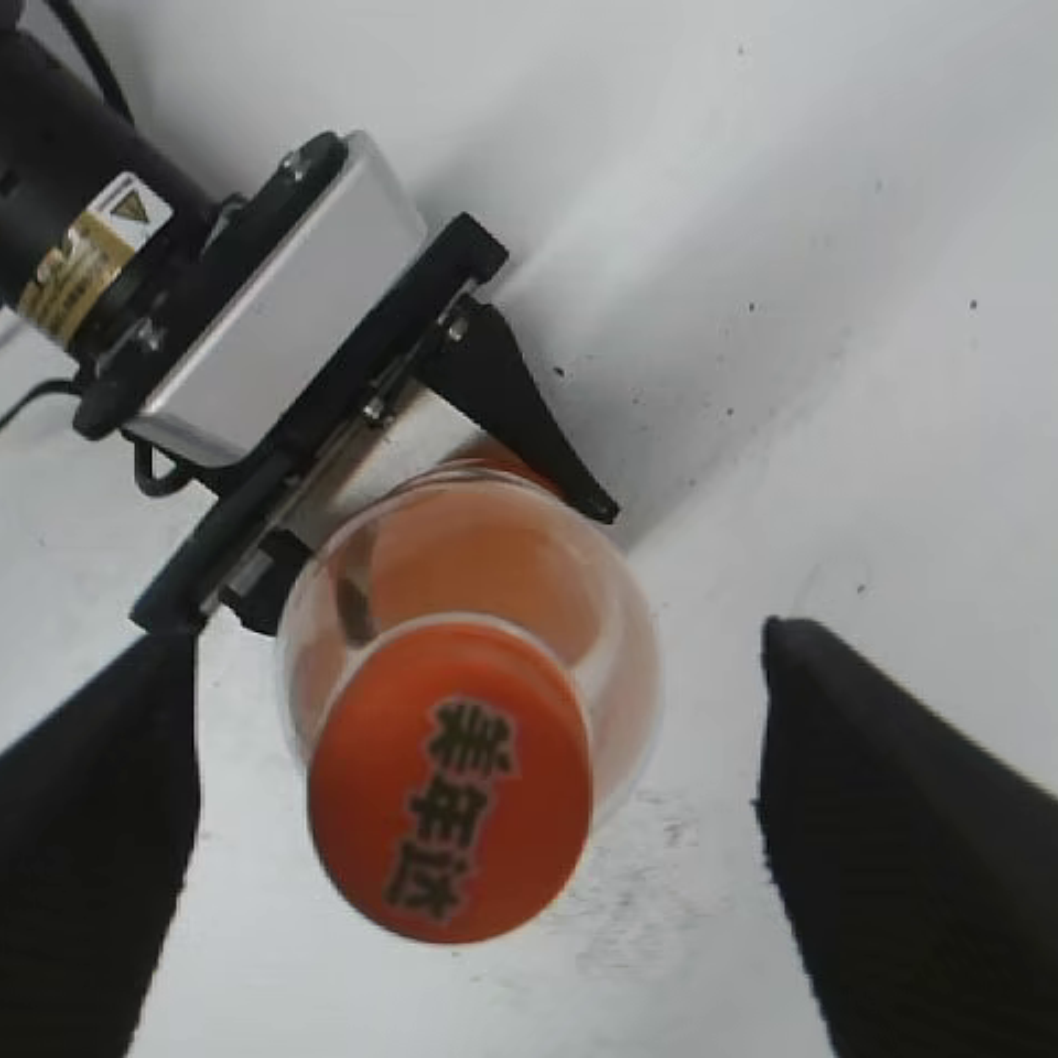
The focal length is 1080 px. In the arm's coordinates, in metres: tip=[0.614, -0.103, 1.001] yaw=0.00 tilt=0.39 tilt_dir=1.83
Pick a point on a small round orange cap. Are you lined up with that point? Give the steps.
Small round orange cap: pixel (448, 810)
Going straight down, the gripper lands at: (482, 714)
Gap right in the image ≈ -0.002 m
Gap up in the image ≈ -0.006 m
Image right, in the arm's axes = (cos(yaw), sin(yaw)) = (cos(0.00), sin(0.00)) = (1.000, 0.000)
Image up, in the arm's axes = (-sin(yaw), cos(yaw)) = (0.000, 1.000)
Move = gap right · image right + gap up · image up = -0.002 · (1.000, 0.000) + (-0.006) · (0.000, 1.000) = (-0.002, -0.006) m
Goal = tip + move = (0.614, -0.103) + (-0.002, -0.006) = (0.612, -0.109) m
Distance to move = √((-0.002)² + (-0.006)²) = 0.006 m
Lined up (within 0.02 m)? 0.006 < 0.02, so yes
